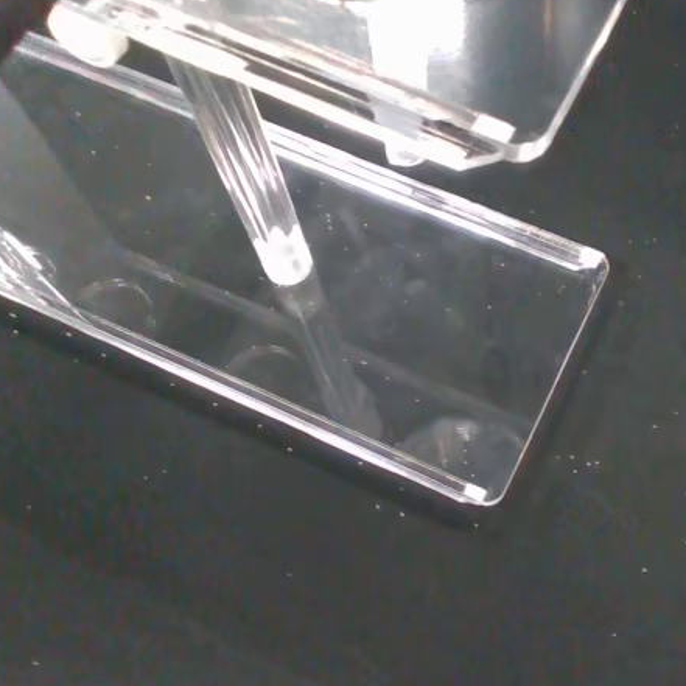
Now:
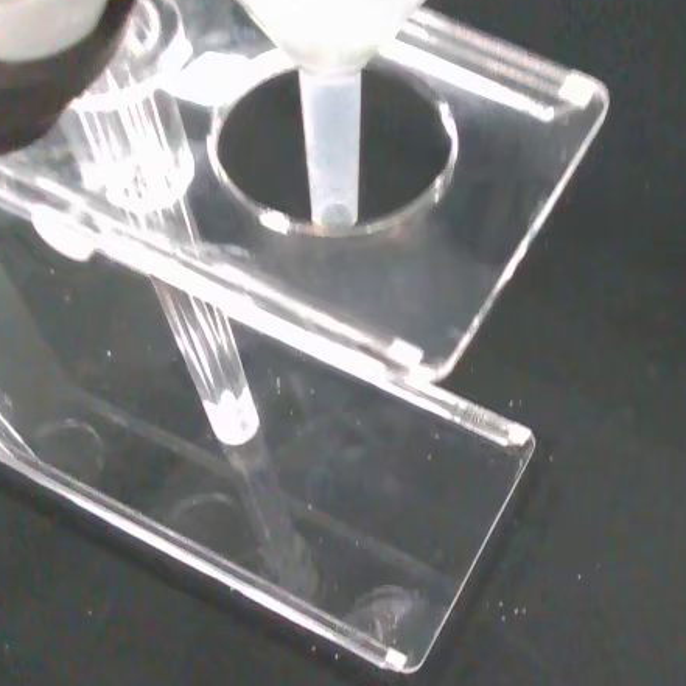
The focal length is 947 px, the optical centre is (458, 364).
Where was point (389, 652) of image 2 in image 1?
[468, 486]
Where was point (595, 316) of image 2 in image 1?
[665, 128]
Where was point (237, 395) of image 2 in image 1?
[287, 232]
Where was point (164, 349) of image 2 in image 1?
[207, 190]
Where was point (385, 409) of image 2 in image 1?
[443, 242]
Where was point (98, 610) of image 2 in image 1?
[167, 459]
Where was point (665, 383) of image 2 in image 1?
out of view
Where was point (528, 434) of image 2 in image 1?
[600, 257]
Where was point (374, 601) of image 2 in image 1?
[446, 438]
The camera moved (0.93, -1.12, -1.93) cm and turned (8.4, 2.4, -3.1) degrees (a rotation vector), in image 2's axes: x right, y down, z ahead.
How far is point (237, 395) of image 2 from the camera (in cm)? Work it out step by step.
In image 1: (287, 232)
Lens distortion: small
Corrected for the turn = (287, 232) rotated by (-8.4, -2.4, 3.1) degrees = (251, 361)
Disparity in y = 361 − 395 = -34 px
Pixels from centre = 361 − 364 = -3 px
Depth = (focal length × move down − pixels from centre × move ahead) ÷ disparity = (947 × (-1.12) − (-3) × (-1.93)) ÷ (-34) = (-1060.64 − 5.79) ÷ (-34) = -1066.43 ÷ (-34) = 31.4 cm
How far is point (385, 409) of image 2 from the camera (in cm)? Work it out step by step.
In image 1: (443, 242)
Lens distortion: small
Corrected for the turn = (443, 242) rotated by (-8.4, -2.4, 3.1) degrees = (406, 380)
Disparity in y = 380 − 409 = -29 px
Pixels from centre = 380 − 364 = 16 px
Depth = (focal length × move down − pixels from centre × move ahead) ÷ disparity = (947 × (-1.12) − 16 × (-1.93)) ÷ (-29) = (-1060.64 − (-30.88)) ÷ (-29) = -1029.76 ÷ (-29) = 35.5 cm
